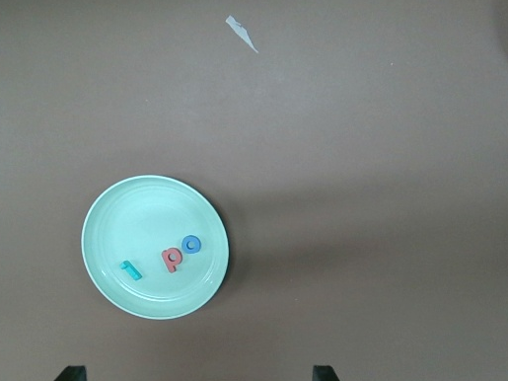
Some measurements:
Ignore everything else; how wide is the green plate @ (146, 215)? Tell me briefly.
The green plate @ (146, 215) has a width of 19.8 centimetres.

